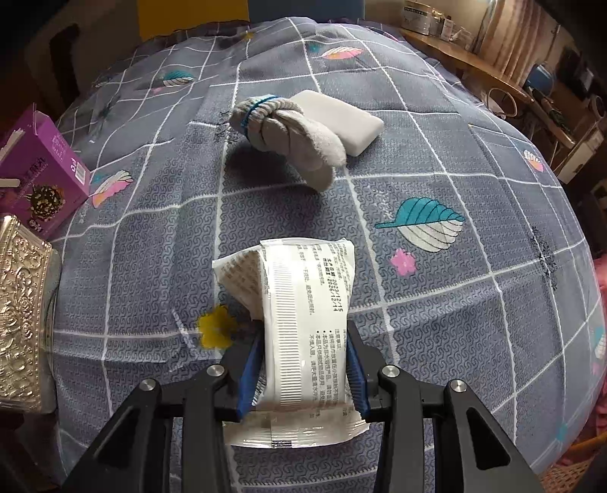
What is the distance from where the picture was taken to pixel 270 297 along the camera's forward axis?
10.0cm

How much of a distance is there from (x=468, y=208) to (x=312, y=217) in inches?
5.79

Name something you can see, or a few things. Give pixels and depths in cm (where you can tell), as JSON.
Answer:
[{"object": "white wet-wipe packet", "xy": [304, 319], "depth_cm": 9.9}, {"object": "wooden shelf", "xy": [478, 72]}, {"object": "rolled grey sock", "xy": [288, 133], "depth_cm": 14.6}]

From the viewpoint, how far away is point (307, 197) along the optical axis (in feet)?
0.57

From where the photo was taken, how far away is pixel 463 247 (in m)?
0.16

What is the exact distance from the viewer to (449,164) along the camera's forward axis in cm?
19.0

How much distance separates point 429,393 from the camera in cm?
6.7

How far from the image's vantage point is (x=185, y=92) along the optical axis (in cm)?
27.4

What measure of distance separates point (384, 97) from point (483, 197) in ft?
0.56

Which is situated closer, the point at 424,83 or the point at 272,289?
the point at 272,289

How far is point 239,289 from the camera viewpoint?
121 mm

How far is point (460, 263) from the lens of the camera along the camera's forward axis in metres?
0.15

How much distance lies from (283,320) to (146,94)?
493 mm

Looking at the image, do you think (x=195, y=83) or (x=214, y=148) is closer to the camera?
(x=214, y=148)

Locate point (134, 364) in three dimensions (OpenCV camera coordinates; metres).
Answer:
(-0.117, 0.070, 0.121)

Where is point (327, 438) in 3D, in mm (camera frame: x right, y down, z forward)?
(12, 83, 88)

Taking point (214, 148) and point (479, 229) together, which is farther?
point (214, 148)

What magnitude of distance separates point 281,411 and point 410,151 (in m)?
0.24
